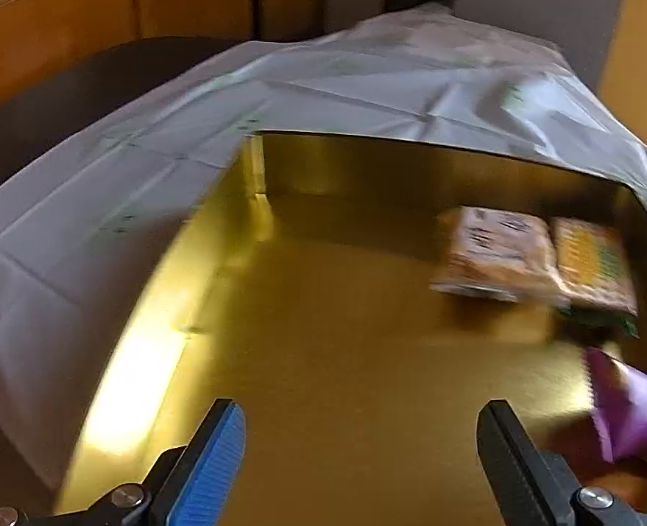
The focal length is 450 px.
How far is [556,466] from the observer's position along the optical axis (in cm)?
7.7

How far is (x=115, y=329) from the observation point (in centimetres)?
24.1

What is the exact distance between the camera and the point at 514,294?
0.737 ft

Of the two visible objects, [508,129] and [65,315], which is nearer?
[65,315]

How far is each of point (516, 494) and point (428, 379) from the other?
0.140 m

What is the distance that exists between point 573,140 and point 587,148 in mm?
18

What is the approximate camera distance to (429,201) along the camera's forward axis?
1.018 feet

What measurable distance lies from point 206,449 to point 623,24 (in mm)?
1059

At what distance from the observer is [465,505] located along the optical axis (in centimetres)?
16.9

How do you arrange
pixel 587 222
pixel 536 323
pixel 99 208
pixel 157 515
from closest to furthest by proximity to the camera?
pixel 157 515 → pixel 536 323 → pixel 587 222 → pixel 99 208

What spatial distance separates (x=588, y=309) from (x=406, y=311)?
0.103m

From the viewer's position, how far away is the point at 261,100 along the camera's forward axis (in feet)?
1.481

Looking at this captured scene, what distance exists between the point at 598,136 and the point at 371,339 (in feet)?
1.245

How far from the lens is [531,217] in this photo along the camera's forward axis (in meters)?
0.269

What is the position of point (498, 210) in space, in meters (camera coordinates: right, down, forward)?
(0.123, -0.038, 0.301)

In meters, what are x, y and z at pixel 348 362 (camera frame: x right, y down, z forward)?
(0.012, 0.050, 0.225)

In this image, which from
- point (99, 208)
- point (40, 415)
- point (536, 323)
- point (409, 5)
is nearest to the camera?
point (40, 415)

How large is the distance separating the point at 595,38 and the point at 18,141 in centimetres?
105.0

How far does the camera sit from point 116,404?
165mm

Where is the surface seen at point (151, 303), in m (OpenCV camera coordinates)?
(-0.078, 0.018, 0.195)

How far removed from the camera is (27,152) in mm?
410

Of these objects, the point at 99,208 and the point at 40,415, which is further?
the point at 99,208

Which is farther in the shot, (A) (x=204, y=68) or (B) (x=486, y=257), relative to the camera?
(A) (x=204, y=68)
